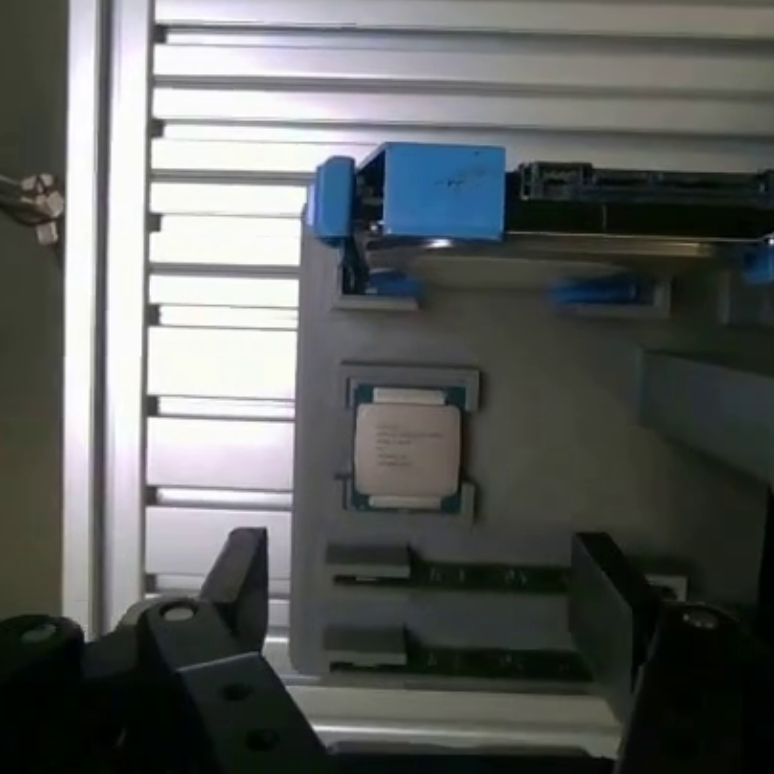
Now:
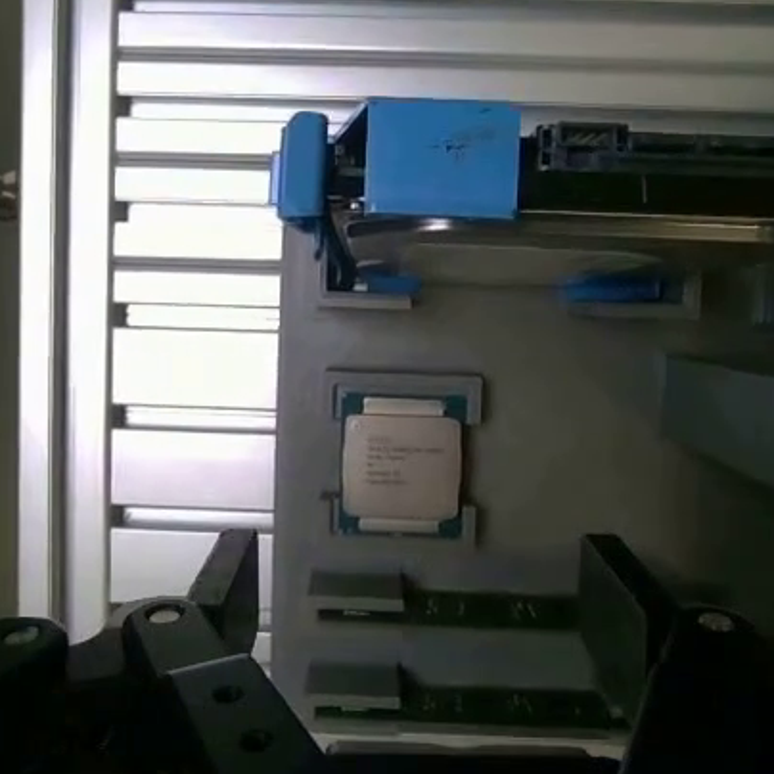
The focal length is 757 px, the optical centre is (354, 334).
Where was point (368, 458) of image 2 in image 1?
[378, 443]
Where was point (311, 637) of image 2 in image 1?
[326, 600]
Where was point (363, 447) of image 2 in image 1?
[373, 433]
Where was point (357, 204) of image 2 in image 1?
[376, 226]
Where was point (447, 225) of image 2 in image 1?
[448, 243]
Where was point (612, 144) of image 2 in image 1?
[579, 179]
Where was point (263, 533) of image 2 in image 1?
[283, 513]
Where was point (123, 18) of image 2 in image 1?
[158, 50]
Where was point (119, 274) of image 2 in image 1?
[154, 279]
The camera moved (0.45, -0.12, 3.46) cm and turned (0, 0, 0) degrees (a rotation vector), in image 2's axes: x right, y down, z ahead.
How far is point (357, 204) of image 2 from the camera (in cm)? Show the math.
Match in image 1: (376, 226)
Lens distortion: small
With the camera's turn undone = (376, 226) rotated by (0, 0, 0) degrees = (376, 226)
Parallax in y = 226 - 204 = 22 px
Pixels from centre = 226 - 334 = -108 px
Depth = (focal length * move down - pixels from centre * move ahead) / parallax = (757 * (-0.12) - (-108) * 3.46) / 22 = (-90.84 - (-373.68)) / 22 = 282.84 / 22 = 12.9 cm
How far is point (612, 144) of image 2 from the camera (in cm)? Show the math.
Match in image 1: (579, 179)
Lens distortion: small
With the camera's turn undone = (579, 179) rotated by (0, 0, 0) degrees = (579, 179)
Parallax in y = 179 - 144 = 35 px
Pixels from centre = 179 - 334 = -155 px
Depth = (focal length * move down - pixels from centre * move ahead) / parallax = (757 * (-0.12) - (-155) * 3.46) / 35 = (-90.84 - (-536.3)) / 35 = 445.46 / 35 = 12.7 cm
